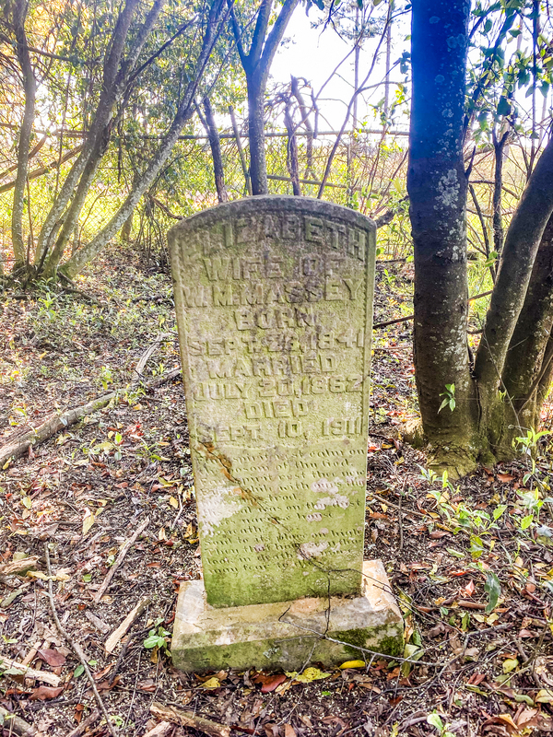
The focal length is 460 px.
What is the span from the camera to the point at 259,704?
205 cm

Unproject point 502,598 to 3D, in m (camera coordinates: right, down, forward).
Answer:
(1.16, 1.18, 2.34)

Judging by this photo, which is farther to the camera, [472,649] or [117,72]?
[117,72]

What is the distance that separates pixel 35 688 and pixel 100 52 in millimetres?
7985

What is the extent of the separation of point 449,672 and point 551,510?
0.86 metres

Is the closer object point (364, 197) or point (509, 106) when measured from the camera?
point (509, 106)

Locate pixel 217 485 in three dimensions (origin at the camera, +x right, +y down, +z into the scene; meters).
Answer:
(-0.28, 0.55, 2.15)

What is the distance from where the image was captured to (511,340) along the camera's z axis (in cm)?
335

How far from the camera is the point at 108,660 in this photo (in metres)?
2.26

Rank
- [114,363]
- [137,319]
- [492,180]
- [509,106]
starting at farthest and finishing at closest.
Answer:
[137,319], [114,363], [492,180], [509,106]

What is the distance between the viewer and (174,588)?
267cm

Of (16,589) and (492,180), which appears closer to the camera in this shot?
(16,589)

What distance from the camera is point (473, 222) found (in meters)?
7.55

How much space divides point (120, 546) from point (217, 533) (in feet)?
3.62

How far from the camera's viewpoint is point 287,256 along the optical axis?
6.11 feet

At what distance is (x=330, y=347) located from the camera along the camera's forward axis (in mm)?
2008

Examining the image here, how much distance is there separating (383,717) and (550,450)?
247 cm

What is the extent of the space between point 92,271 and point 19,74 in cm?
327

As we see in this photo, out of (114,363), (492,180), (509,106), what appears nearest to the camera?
(509,106)

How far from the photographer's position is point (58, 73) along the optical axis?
7180mm

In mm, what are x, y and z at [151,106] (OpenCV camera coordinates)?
(-2074, -4355, 7586)

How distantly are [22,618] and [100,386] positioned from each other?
110 inches

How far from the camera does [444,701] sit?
1930mm
